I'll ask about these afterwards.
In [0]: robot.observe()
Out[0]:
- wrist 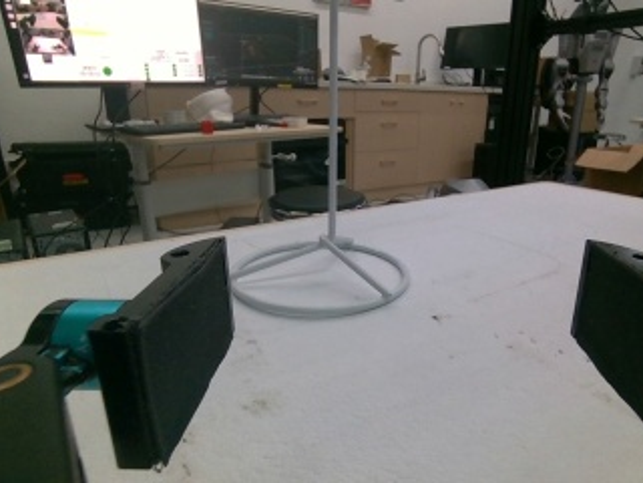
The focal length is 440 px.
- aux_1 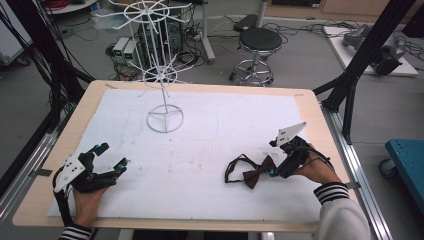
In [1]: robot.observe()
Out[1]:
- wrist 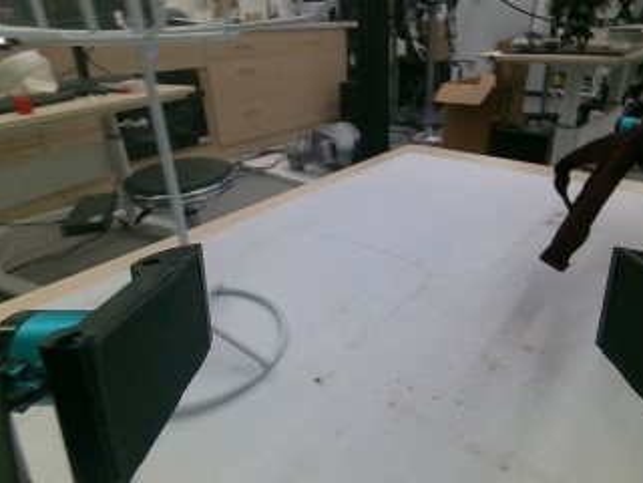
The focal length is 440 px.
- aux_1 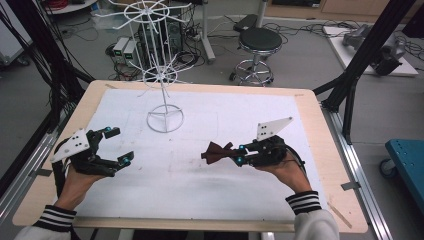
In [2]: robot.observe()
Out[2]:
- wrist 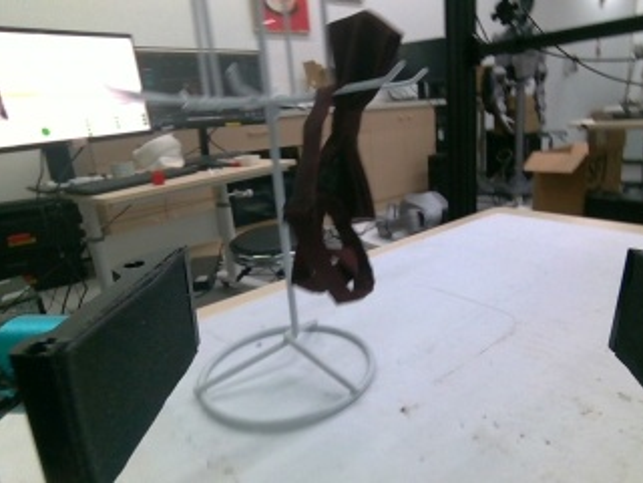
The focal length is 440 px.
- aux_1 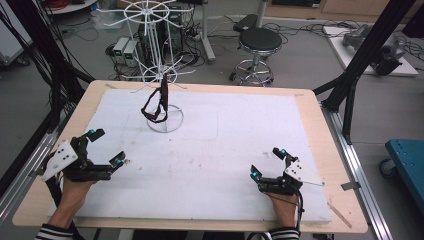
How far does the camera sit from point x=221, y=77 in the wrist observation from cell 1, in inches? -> 112.8 inches
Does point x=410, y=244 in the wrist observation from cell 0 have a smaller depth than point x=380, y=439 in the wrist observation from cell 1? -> No
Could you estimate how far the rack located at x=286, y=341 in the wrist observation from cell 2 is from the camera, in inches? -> 13.6 inches
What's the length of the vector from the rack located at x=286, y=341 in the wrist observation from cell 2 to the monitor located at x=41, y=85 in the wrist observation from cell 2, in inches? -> 61.1 inches
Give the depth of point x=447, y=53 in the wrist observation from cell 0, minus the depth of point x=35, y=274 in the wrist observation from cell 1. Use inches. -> 67.8 inches
